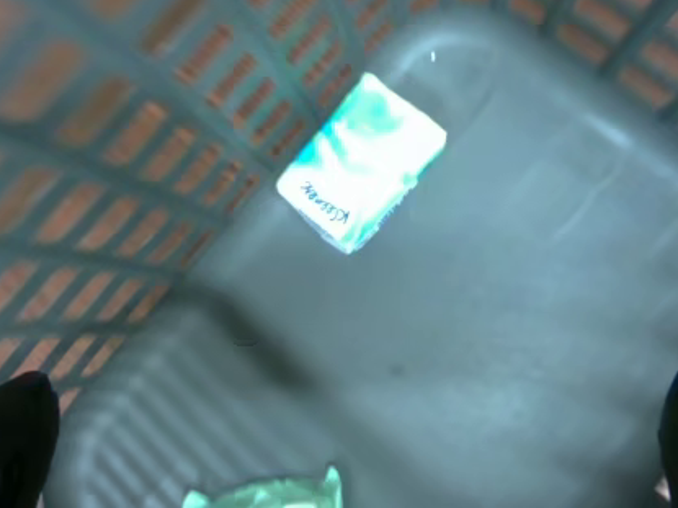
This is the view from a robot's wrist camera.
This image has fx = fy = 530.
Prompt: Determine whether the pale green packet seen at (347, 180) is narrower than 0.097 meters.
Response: yes

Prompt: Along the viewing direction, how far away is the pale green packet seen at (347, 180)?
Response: approximately 25.7 centimeters

